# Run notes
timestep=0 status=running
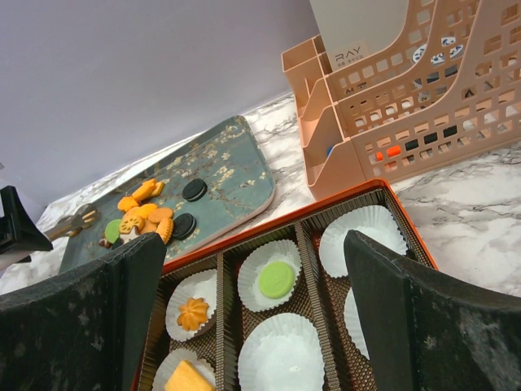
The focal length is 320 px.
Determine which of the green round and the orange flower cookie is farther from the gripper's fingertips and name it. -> The orange flower cookie.
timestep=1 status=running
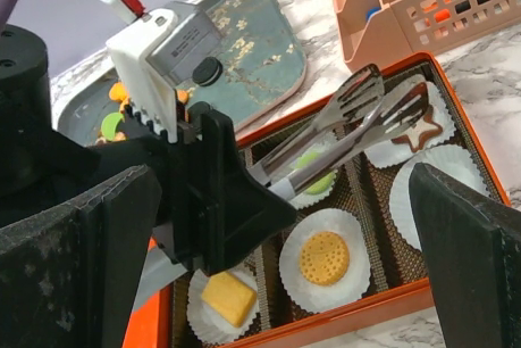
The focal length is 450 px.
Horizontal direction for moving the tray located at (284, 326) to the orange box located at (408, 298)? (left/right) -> Right.
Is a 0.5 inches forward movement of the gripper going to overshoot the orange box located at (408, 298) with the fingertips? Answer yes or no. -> No.
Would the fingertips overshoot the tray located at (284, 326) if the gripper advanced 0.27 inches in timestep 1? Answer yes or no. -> No.
